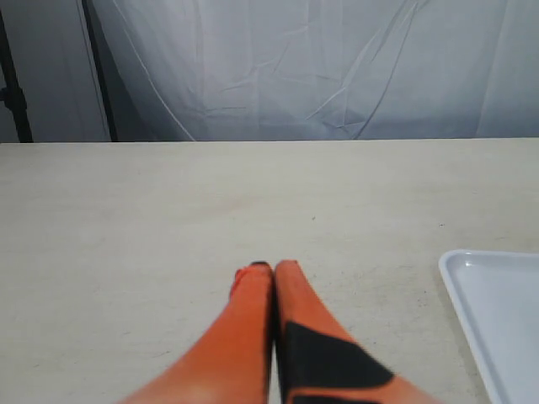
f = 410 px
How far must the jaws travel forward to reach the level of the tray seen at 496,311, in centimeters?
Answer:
21.1 centimeters
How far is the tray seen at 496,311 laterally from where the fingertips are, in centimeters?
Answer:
20.4 centimeters right
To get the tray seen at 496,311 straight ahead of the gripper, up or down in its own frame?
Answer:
down
